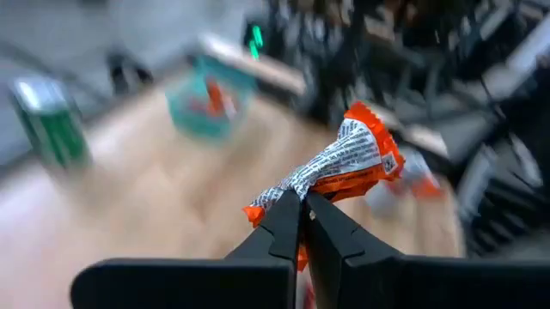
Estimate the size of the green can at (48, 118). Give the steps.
Actual size: about 13.2 cm
Opposite edges: (36, 77), (63, 167)
Size in the image = sqrt((63 - 36)^2 + (167 - 77)^2) = 94 px
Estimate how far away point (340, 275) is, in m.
0.062
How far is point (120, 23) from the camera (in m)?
2.602
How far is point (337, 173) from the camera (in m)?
0.114
